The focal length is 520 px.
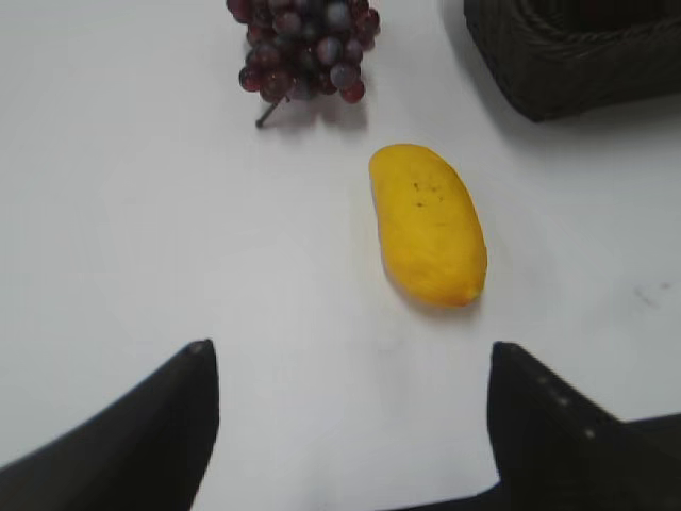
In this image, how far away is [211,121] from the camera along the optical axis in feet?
1.37

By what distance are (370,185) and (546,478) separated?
309 millimetres

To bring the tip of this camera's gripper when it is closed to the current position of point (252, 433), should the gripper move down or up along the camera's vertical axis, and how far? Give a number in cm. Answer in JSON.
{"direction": "down", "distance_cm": 8.3}

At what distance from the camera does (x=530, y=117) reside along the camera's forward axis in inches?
16.31

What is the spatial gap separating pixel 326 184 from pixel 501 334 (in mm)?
164

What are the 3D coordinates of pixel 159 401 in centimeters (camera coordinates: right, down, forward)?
(-3.1, 2.7, 8.9)

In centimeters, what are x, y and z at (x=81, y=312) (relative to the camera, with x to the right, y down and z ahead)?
(-17.1, 4.7, 34.3)

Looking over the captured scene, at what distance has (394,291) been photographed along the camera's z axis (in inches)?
14.05

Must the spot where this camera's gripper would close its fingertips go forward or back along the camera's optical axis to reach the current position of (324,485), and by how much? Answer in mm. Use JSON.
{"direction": "forward", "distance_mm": 182}

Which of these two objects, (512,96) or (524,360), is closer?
(524,360)

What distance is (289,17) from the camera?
358 mm

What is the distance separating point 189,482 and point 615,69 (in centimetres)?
36.0

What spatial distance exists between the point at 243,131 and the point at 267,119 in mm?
22

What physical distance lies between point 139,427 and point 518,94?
377 millimetres

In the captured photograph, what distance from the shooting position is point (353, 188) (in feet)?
1.29

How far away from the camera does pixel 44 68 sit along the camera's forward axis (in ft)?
1.43

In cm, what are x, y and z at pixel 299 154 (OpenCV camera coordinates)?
(-3.5, -6.7, 40.5)

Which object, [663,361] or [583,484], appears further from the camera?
[663,361]

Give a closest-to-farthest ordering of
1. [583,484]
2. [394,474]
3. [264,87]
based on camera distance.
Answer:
[583,484] < [394,474] < [264,87]

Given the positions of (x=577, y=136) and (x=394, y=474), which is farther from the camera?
(x=577, y=136)

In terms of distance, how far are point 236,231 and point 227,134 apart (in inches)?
3.44

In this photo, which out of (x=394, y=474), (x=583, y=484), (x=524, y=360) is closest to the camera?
(x=583, y=484)

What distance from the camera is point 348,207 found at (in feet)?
1.26

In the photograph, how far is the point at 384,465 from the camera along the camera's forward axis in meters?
0.31

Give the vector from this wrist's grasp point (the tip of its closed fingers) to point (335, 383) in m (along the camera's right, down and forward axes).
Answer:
(-0.007, 0.057, 0.208)

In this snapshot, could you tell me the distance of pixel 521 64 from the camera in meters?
0.36

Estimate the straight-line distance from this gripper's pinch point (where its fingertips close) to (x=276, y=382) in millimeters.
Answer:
219
